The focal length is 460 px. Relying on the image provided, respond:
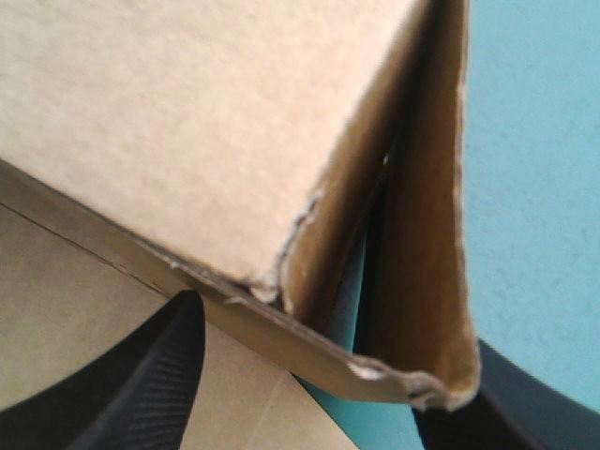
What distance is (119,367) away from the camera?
0.268ft

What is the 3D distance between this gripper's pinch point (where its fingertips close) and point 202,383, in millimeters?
154

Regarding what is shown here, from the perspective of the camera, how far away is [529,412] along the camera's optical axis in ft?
0.230

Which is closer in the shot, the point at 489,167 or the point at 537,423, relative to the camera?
the point at 537,423

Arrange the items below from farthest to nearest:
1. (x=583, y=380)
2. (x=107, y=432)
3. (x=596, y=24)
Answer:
(x=596, y=24)
(x=583, y=380)
(x=107, y=432)

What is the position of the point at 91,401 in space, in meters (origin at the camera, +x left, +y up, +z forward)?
(0.031, -0.030, 0.070)

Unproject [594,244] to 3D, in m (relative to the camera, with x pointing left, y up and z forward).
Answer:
(-0.168, -0.023, 0.266)

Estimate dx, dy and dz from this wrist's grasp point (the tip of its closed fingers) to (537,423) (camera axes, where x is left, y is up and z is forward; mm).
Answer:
(-33, 1, -56)

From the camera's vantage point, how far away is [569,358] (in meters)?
0.249

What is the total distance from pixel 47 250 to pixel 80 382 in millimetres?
229

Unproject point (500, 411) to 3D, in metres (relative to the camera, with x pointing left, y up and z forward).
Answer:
(-0.030, -0.031, 0.070)

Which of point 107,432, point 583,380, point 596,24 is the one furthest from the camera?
point 596,24

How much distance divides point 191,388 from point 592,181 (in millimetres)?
265

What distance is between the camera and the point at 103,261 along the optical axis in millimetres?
273

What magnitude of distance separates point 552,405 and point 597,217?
0.240 meters

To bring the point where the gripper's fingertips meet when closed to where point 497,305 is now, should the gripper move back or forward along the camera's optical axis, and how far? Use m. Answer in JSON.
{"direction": "forward", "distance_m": 0.135}

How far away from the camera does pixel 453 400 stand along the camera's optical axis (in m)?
0.085

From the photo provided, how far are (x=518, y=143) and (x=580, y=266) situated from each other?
0.079 metres

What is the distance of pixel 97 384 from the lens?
7.6cm

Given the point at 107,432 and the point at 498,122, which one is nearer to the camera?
the point at 107,432

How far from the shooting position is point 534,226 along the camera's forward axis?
0.886 feet

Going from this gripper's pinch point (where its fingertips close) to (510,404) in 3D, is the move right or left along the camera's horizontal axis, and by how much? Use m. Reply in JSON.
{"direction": "right", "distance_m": 0.031}

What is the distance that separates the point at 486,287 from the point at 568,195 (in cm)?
7.6

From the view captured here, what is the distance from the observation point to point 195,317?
0.110 m

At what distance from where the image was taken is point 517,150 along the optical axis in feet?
0.931

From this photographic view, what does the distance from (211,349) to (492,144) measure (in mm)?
205

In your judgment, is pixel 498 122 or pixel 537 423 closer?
pixel 537 423
